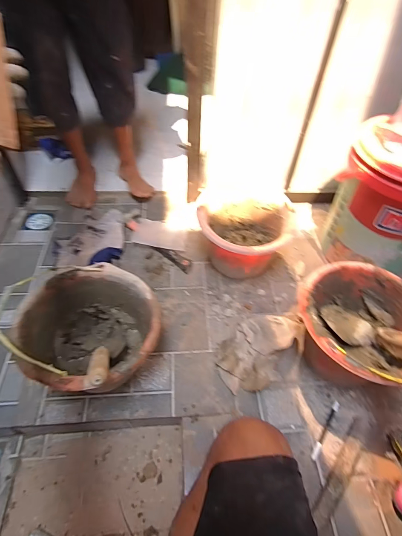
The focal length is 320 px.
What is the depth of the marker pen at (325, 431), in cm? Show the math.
Edges: (337, 401), (312, 460)
Real size across the line of sight ~ 14.5 cm
Apparent size = sqrt((337 - 312)**2 + (460 - 401)**2) = 64 px
Distance from the camera = focal length * real size / apparent size = 320 * 14.5 / 64 = 72.5 cm
